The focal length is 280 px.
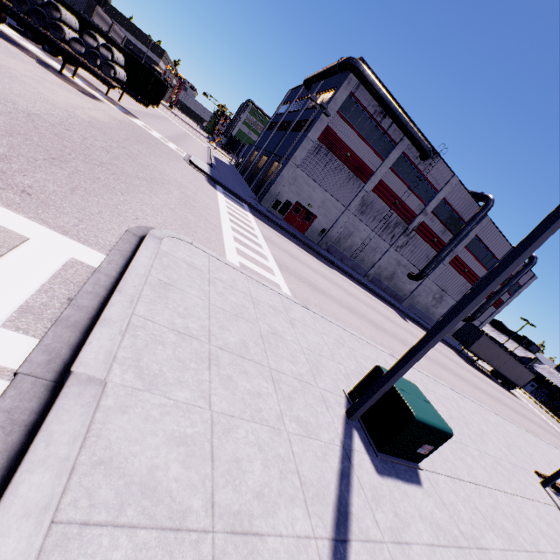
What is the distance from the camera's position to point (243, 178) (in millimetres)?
41375

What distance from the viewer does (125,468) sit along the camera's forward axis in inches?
95.9

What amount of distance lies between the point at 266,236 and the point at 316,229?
47.8 ft

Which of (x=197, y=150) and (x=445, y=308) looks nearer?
(x=197, y=150)

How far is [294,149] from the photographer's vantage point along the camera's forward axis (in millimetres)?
26781

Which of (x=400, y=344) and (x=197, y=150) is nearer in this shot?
(x=400, y=344)

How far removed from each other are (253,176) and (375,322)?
29.0 m

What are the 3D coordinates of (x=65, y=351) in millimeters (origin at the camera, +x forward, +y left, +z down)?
(3154, 2420, 803)

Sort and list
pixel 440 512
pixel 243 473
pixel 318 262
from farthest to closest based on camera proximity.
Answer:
pixel 318 262
pixel 440 512
pixel 243 473

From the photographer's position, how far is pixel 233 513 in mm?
2701

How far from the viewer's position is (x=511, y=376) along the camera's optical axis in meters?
38.8

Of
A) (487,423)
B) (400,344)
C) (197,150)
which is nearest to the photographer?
(487,423)

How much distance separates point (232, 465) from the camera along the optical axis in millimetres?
3096

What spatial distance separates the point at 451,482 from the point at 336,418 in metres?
3.36

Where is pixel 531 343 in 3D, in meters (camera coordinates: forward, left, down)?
(72.81, -65.42, 16.50)

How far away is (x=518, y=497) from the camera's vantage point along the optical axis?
25.8 feet

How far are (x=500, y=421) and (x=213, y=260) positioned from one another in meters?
17.8

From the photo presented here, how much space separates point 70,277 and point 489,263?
4732 centimetres

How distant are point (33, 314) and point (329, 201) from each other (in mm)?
28532

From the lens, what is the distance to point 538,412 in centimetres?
4175

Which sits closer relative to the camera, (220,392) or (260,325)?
(220,392)

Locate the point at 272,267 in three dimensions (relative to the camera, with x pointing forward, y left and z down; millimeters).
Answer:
(12125, 322, -549)

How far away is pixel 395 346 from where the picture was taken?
49.9 feet
